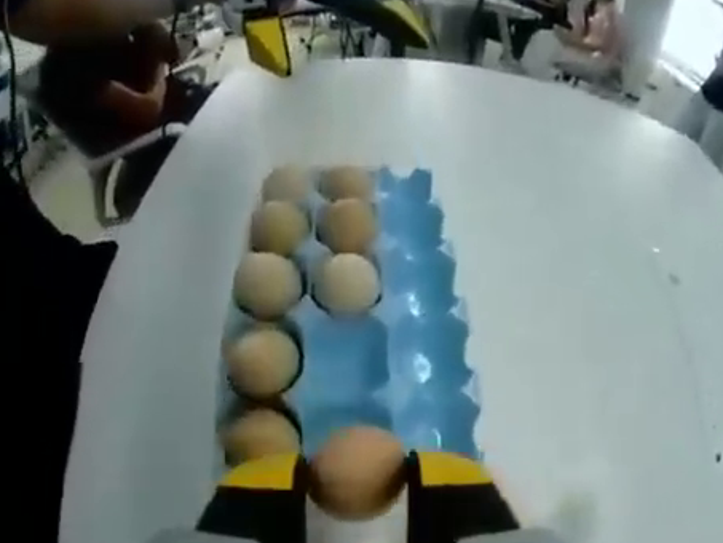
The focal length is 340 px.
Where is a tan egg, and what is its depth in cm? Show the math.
Position in the image: (347, 222)
Opposite edges: (320, 225), (375, 225)
Span in pixels = 375 - 320 = 55 px
True span: about 3.6 cm
Depth = focal length * true span / span in pixels = 340 * 3.6 / 55 = 22.3 cm
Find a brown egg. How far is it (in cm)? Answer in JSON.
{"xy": [358, 476], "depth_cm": 9.3}
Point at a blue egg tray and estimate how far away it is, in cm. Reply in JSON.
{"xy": [387, 366], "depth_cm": 17.6}
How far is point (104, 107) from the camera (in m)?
0.488
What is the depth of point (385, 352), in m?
0.180
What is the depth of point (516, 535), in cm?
5.4
